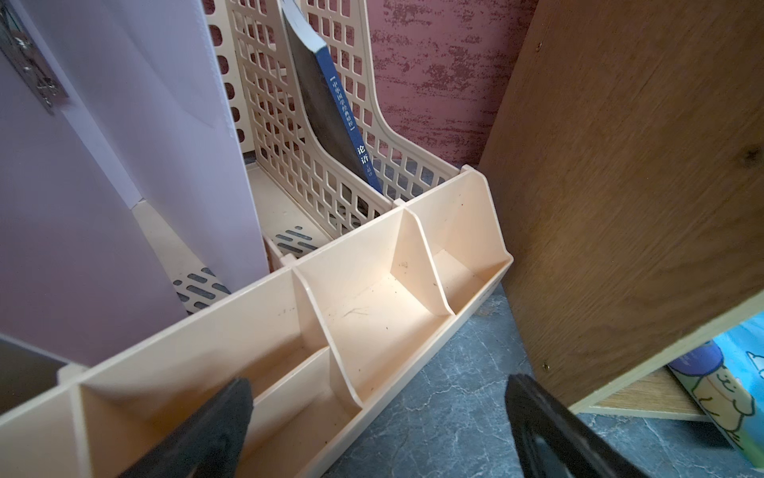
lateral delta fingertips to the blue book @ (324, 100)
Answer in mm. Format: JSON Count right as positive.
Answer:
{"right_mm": -33}
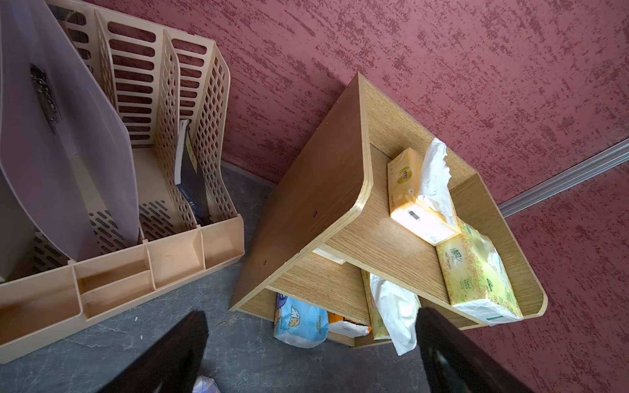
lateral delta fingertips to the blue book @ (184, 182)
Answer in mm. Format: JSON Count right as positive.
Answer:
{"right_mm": -210}
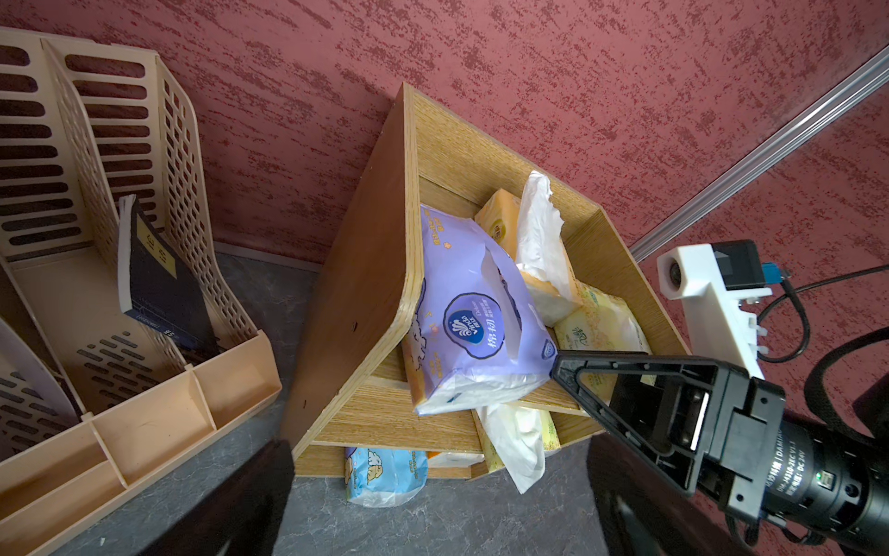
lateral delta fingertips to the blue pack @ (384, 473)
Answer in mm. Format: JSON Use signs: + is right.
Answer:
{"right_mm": -77}
